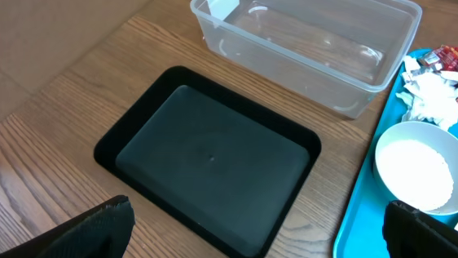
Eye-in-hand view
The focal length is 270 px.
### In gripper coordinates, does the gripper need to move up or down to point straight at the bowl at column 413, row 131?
down

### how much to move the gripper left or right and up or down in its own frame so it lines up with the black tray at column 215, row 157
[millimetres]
65 millimetres left; 153 millimetres down

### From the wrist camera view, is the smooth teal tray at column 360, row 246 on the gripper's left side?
no

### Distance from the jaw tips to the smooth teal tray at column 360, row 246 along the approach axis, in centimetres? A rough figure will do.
roughly 15 centimetres

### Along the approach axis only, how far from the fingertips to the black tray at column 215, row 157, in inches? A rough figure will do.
roughly 10 inches

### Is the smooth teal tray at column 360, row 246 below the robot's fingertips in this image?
yes

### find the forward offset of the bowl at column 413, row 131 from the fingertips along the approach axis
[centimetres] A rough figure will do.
roughly 25 centimetres

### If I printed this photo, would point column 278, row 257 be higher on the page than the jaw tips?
no

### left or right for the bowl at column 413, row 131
right

